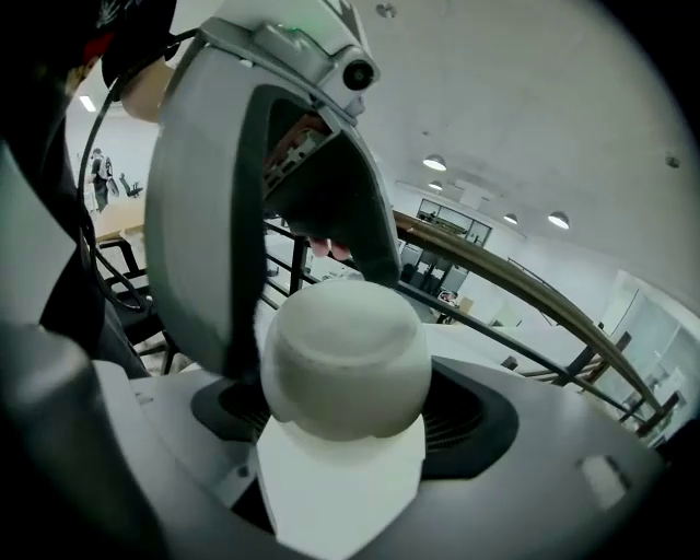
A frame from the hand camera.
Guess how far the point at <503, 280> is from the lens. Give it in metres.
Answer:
0.401 metres from the camera.
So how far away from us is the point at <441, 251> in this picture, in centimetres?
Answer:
Its depth is about 47.3 centimetres.
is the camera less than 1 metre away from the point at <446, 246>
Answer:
Yes.
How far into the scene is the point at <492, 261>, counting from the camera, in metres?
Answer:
Estimated at 0.410 metres.
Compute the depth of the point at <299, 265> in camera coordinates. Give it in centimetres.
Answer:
Roughly 80.4 centimetres from the viewpoint.
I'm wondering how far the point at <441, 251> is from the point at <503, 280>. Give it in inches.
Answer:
Around 8.8 inches.
